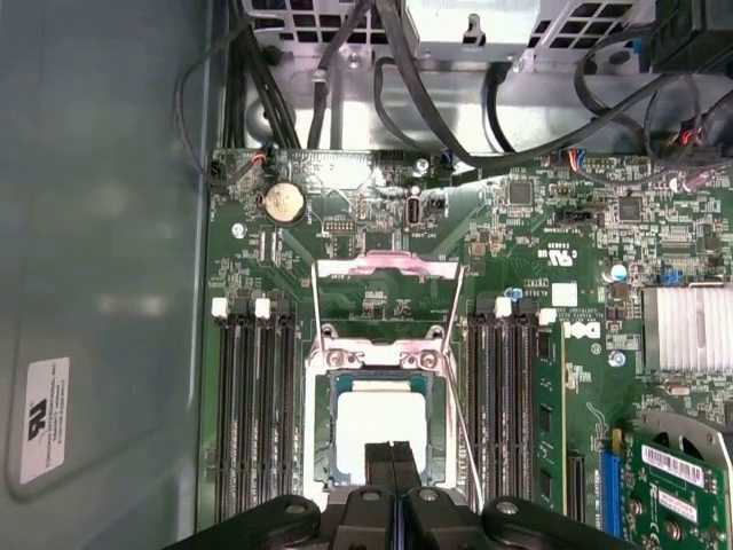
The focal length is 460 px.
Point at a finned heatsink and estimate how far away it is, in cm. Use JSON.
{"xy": [687, 330], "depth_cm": 22.5}
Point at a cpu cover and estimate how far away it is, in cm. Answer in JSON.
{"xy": [378, 359], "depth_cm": 22.4}
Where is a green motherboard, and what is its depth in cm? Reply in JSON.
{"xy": [378, 229], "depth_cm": 23.5}
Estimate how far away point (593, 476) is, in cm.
22.5
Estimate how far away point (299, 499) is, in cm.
10.5
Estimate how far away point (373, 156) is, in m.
0.239
